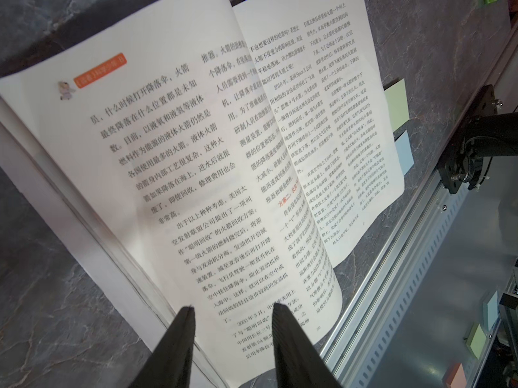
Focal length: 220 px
> What distance separates the green sticky note near column 395, row 92 from the camera, in cm? A rough figure will do.
28
> Along the tool's pointing axis, how far past the tip is the book near column 205, row 130, in cm? A rough figure will do.
7
> How much should the hand move in the plane at right angles to the fingers to point right at the green sticky note near column 395, row 92, in cm? A rough figure will do. Use signs: + is left and down.
(-21, -7)
> The book near column 205, row 130 — how much sideways and how much up or down to line up, in cm? A rough figure will do. Count left and down as positive.
(2, -6)
